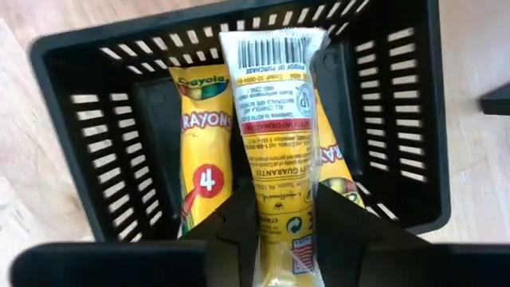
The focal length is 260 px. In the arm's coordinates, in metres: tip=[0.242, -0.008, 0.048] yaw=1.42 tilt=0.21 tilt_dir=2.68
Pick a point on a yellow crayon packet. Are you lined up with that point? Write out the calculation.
Yellow crayon packet: at (284, 136)
Going straight down, the gripper lands at: (281, 188)
Error right in the image ≈ -0.004 m
Error up in the image ≈ 0.026 m
Image right, in the arm's axes = (cos(yaw), sin(yaw)) = (cos(1.42), sin(1.42)) = (0.150, 0.989)
Image up, in the arm's axes = (-sin(yaw), cos(yaw)) = (-0.989, 0.150)
Move = error right × image right + error up × image up = -0.004 × (0.150, 0.989) + 0.026 × (-0.989, 0.150) = (-0.026, 0.000) m
New position = tip + move = (0.242, -0.008) + (-0.026, 0.000) = (0.216, -0.008) m
Length of the move = √((-0.026)² + 0.000²) = 0.026 m
Lined up (within 0.02 m)? 0.026 ≥ 0.02, so no
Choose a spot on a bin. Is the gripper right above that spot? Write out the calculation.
Bin: at (163, 119)
Going straight down, the gripper lands at: (281, 188)
Error right in the image ≈ -0.063 m
Error up in the image ≈ 0.026 m
Image right, in the arm's axes = (cos(yaw), sin(yaw)) = (cos(1.42), sin(1.42)) = (0.150, 0.989)
Image up, in the arm's axes = (-sin(yaw), cos(yaw)) = (-0.989, 0.150)
Move = error right × image right + error up × image up = -0.063 × (0.150, 0.989) + 0.026 × (-0.989, 0.150) = (-0.035, -0.058) m
New position = tip + move = (0.242, -0.008) + (-0.035, -0.058) = (0.207, -0.066) m
Length of the move = √((-0.035)² + (-0.058)²) = 0.068 m
Lined up (within 0.02 m)? 0.068 ≥ 0.02, so no
